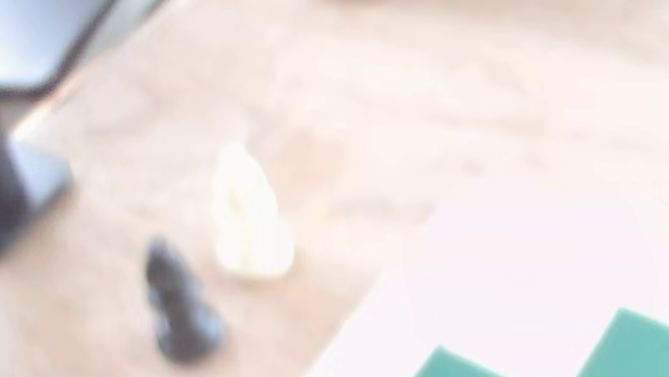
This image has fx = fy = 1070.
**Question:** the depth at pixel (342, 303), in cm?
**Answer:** Around 30.8 cm.

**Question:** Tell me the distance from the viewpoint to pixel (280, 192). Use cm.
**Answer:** Roughly 34.3 cm.

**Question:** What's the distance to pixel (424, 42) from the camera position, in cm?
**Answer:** It's about 39.0 cm away.

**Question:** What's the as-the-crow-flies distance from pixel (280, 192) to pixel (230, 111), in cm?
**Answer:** I'd say 4.8 cm.

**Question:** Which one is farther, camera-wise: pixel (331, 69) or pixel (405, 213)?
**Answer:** Pixel (331, 69) is deeper.

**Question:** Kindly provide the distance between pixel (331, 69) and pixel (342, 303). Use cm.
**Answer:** It comes to 10.8 cm.

